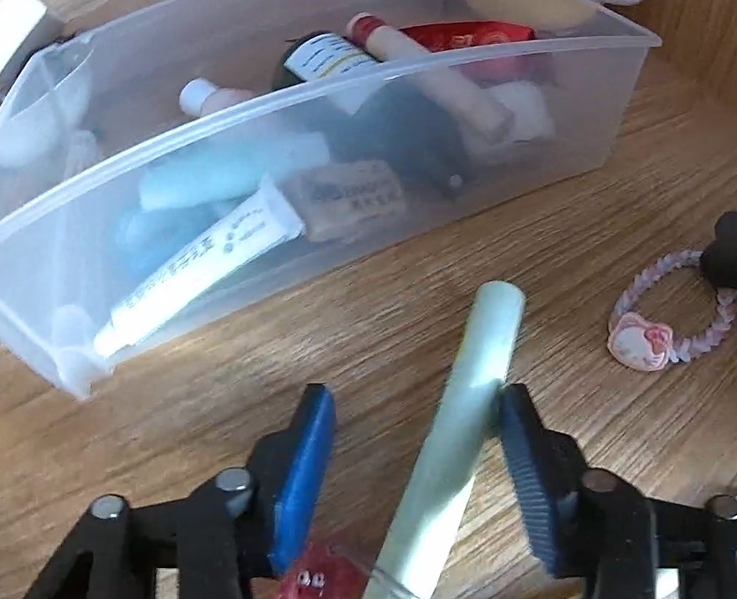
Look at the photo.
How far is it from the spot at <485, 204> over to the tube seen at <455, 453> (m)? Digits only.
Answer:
0.11
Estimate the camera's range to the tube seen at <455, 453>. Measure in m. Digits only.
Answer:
0.10
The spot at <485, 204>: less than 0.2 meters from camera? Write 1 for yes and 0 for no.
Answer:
1
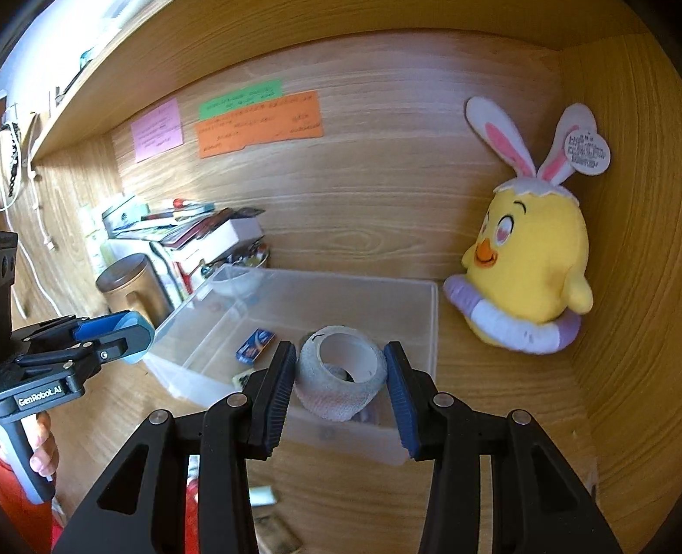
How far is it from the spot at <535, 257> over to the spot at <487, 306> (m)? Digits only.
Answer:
0.06
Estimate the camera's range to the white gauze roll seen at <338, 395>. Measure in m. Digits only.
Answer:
0.10
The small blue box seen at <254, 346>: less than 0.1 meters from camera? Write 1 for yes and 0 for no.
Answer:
0
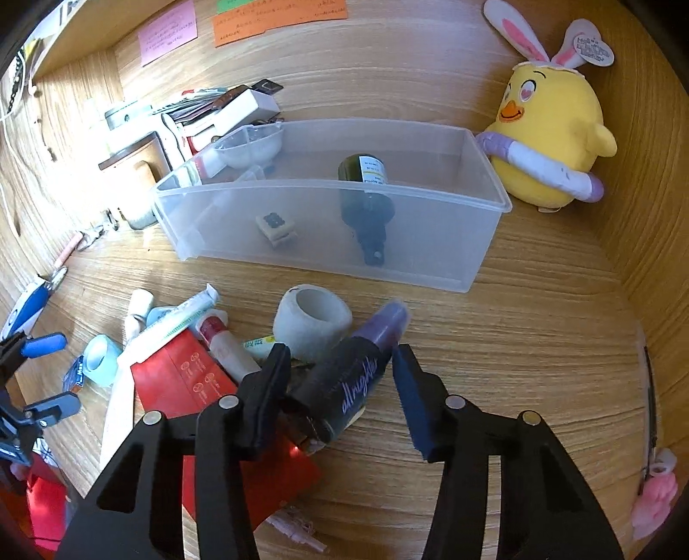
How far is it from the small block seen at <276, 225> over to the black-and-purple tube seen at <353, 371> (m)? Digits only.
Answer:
0.11
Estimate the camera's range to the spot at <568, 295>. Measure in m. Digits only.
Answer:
0.16
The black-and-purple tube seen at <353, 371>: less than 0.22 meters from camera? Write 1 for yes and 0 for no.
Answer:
1
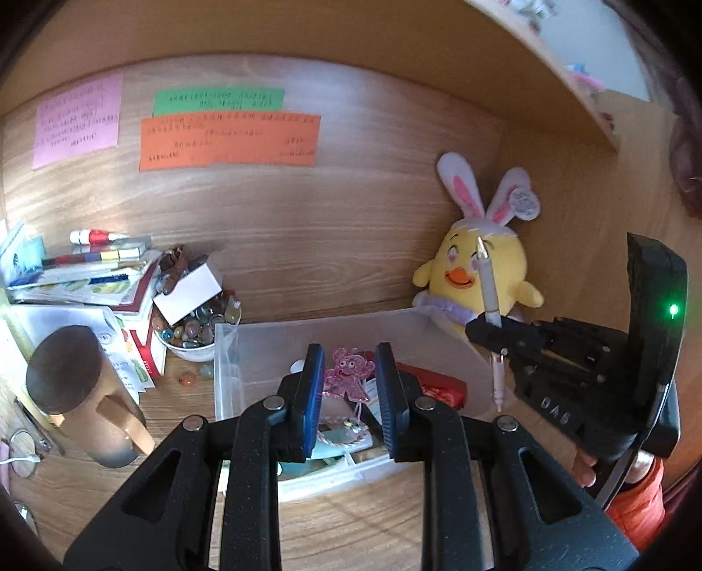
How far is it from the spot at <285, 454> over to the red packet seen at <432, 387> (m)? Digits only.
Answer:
0.21
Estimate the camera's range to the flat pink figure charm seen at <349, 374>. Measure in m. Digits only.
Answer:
0.12
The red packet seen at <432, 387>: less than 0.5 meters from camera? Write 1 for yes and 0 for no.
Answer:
1
